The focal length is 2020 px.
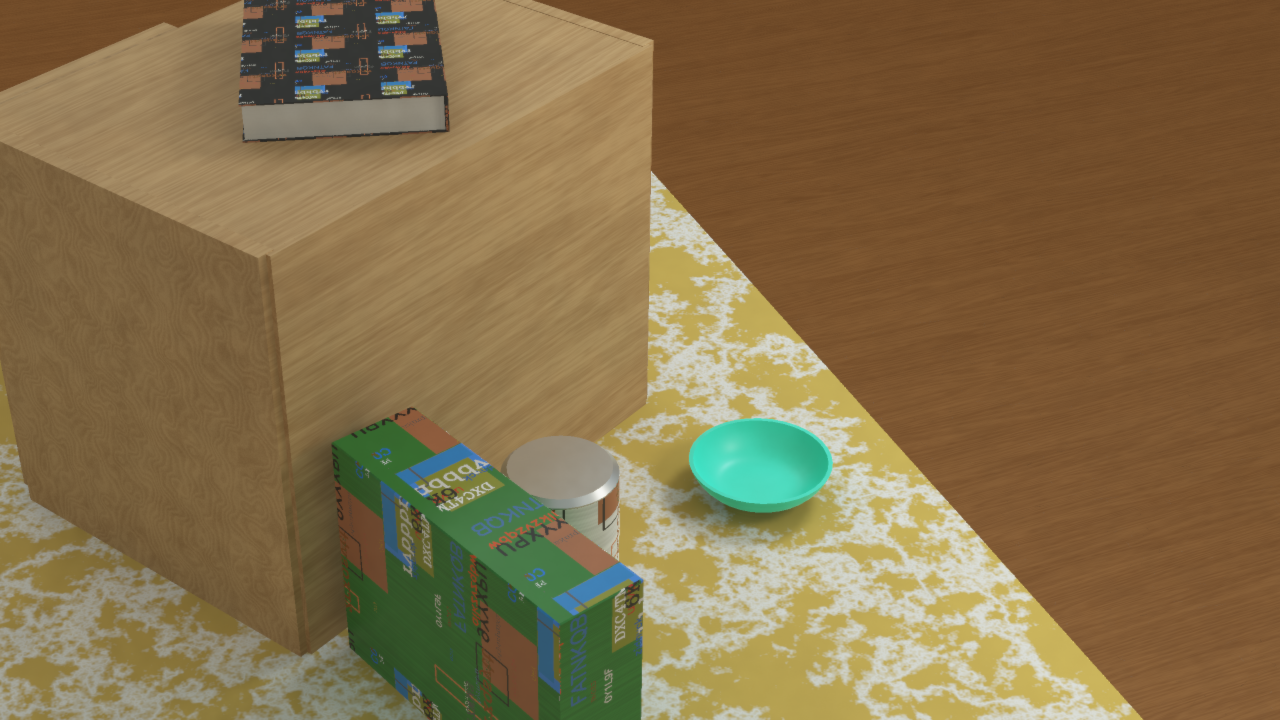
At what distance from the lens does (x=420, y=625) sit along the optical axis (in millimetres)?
1181

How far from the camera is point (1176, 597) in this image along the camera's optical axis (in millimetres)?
2534

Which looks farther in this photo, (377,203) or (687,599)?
(687,599)

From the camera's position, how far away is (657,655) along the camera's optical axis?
127.1 cm

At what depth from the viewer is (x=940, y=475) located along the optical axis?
2740 mm

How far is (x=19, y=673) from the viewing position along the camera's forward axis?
125.0 cm

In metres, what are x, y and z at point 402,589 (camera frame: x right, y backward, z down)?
(-0.139, -1.182, 0.134)

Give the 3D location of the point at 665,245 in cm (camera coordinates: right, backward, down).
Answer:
(2.1, -169.4, -9.6)

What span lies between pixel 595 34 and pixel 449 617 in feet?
1.396

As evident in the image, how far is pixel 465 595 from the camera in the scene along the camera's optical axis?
44.17 inches

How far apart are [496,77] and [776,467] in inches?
13.63

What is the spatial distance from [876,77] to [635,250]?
7.999 feet

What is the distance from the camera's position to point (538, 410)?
1383mm

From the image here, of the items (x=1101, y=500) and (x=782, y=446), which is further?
(x=1101, y=500)

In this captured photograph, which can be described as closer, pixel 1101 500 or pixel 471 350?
pixel 471 350

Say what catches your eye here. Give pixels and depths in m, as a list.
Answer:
- bowl (760, 464): 1.433 m

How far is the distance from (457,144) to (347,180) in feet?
0.251

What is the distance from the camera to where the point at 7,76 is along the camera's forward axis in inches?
146.66
